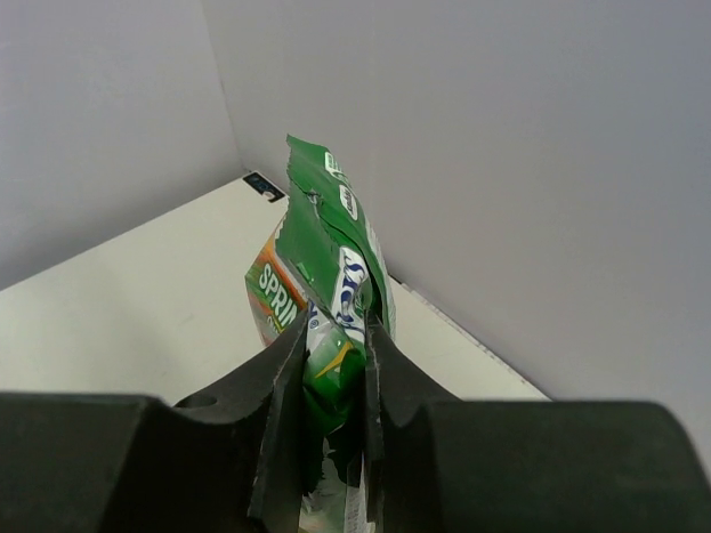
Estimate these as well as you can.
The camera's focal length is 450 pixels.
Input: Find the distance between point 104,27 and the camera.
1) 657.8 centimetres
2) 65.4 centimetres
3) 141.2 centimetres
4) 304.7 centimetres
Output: 2)
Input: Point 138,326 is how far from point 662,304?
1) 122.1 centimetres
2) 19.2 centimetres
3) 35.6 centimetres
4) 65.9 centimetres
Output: 4)
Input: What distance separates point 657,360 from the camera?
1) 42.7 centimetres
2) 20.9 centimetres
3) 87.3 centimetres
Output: 1)
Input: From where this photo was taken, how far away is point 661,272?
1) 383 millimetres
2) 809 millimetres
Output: 1)
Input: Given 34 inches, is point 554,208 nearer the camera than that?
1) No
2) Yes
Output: 2)
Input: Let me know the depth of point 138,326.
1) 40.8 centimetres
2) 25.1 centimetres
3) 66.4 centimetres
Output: 3)
